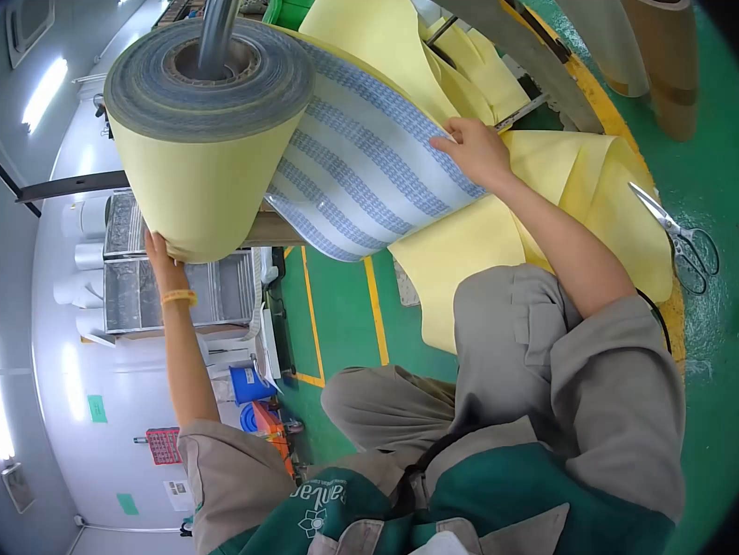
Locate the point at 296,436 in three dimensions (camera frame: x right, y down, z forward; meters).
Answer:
(-0.579, 1.287, 2.016)

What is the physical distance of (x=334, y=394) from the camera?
0.447 meters

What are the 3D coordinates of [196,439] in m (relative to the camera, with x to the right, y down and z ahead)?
(-0.205, 0.196, 0.259)

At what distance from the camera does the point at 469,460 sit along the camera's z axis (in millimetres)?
198

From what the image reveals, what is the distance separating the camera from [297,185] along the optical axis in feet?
1.604

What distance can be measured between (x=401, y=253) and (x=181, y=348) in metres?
0.489

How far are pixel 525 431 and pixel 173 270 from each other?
0.514 m

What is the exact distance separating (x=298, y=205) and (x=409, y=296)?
0.406 metres

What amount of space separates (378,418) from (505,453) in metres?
0.272

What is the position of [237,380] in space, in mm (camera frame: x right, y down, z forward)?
(-1240, 980, 2404)

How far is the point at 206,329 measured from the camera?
2.308 metres

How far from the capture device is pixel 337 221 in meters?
0.500

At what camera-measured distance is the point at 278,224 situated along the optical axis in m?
0.627

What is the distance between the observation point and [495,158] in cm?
27.8

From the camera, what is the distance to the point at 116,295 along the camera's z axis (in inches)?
75.53

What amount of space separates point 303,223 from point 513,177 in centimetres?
39.3

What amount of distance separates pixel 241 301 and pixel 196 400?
8.541 ft

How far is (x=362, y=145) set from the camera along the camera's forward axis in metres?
0.389
